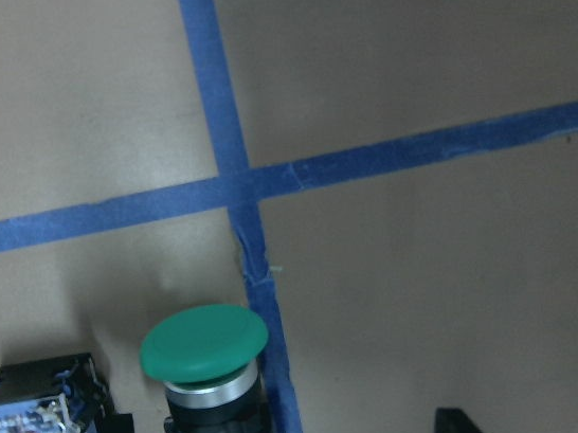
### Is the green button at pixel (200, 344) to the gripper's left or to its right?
Left

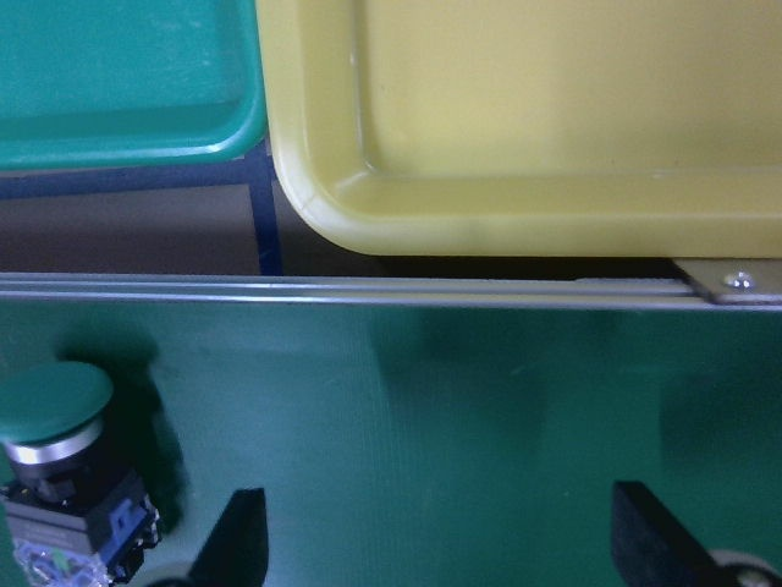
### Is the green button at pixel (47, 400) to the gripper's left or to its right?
Left

